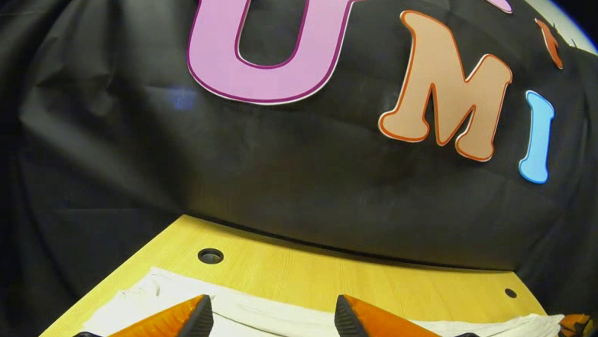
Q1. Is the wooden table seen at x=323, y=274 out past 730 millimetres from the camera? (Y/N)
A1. N

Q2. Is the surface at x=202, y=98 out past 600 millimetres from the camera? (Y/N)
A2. N

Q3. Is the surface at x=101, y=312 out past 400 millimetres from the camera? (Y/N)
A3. N

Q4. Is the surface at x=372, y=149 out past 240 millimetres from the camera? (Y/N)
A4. Y

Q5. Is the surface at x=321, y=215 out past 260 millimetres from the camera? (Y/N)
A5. Y

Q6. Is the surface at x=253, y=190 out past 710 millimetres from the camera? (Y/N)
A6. N

